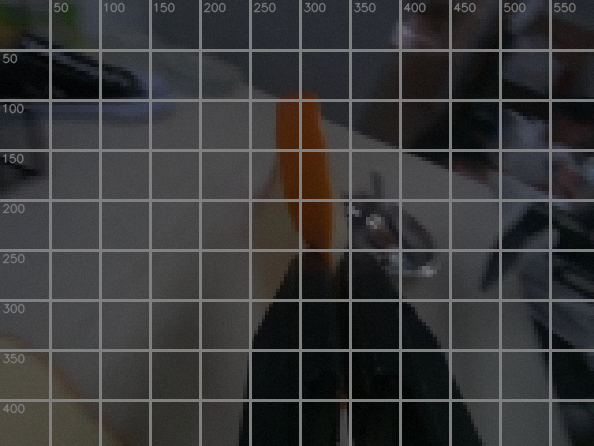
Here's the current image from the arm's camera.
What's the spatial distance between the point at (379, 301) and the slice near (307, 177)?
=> Just about 3.8 centimeters.
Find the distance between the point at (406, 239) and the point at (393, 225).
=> 2.2 centimeters or so.
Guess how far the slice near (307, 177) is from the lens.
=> Close to 9.3 centimeters.
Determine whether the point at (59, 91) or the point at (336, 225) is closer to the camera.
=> The point at (336, 225) is in front.
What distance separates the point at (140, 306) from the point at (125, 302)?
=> The distance is about 1.2 centimeters.
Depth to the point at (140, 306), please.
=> Somewhere near 28.7 centimeters.
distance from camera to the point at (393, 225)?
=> Maybe 44.7 centimeters.
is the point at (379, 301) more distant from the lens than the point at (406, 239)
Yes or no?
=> No
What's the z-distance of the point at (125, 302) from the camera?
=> Its depth is about 28.6 centimeters.
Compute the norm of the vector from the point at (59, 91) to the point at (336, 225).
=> Close to 47.4 centimeters.
